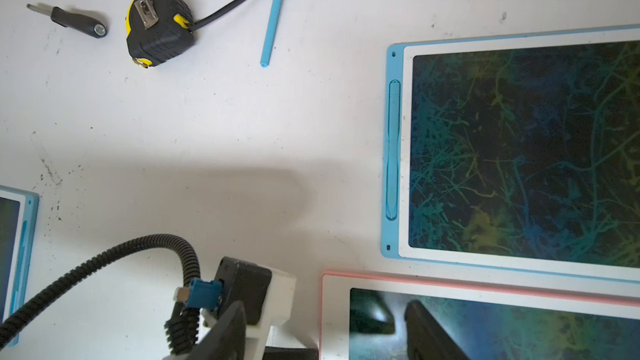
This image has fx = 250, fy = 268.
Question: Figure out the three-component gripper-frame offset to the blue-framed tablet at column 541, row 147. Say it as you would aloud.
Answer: right: seven inches / up: one inch / forward: five inches

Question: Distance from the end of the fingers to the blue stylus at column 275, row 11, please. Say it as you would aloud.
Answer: eleven inches

